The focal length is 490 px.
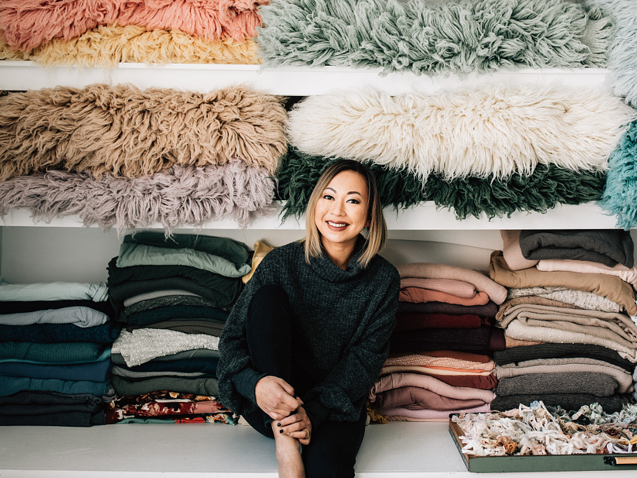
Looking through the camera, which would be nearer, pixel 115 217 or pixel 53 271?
pixel 115 217

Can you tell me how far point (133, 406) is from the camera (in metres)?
1.43

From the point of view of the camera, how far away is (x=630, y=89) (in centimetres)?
124

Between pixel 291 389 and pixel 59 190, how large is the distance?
2.55 feet

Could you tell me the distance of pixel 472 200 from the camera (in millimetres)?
1245

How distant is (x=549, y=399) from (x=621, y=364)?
23 cm

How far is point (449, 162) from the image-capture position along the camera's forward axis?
1224 millimetres

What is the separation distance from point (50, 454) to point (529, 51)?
5.24 ft

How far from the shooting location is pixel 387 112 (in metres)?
1.24

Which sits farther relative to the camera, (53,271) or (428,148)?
(53,271)

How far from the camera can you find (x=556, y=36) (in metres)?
1.26

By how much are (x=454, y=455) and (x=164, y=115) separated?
1.15 m

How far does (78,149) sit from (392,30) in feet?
2.81

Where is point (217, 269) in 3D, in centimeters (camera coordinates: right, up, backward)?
(-30, -9, -145)

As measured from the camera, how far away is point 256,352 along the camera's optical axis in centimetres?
116

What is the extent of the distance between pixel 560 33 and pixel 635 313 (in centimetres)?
82

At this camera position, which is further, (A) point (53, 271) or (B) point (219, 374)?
(A) point (53, 271)

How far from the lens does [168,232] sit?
4.22 feet

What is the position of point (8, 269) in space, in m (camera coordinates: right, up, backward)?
(-1.03, -0.10, -1.64)

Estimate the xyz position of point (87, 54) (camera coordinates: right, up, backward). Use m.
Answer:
(-0.60, 0.48, -1.29)

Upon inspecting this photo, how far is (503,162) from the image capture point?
1.20 m
